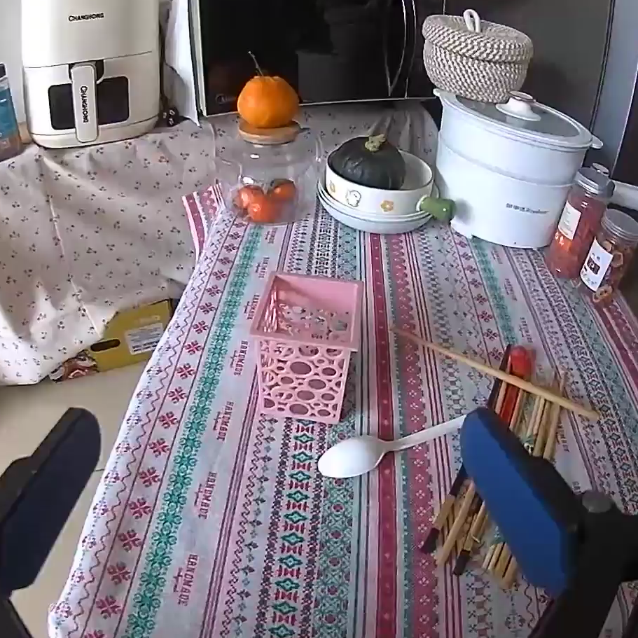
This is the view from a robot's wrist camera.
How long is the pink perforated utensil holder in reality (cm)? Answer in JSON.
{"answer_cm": 11.8}

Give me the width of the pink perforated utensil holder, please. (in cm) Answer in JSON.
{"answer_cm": 6.6}

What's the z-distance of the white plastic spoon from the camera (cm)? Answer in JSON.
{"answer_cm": 30.6}

